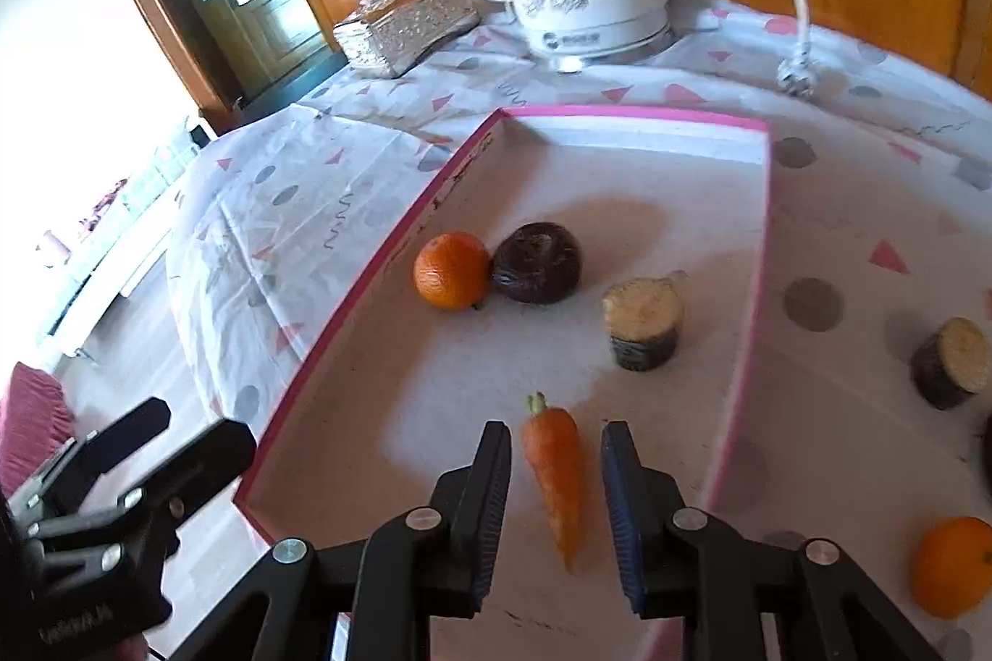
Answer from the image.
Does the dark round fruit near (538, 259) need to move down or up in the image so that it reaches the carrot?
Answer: down
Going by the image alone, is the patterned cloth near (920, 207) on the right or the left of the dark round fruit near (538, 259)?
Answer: right
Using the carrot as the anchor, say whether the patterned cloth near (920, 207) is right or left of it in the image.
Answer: right
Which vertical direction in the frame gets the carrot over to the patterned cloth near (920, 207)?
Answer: up
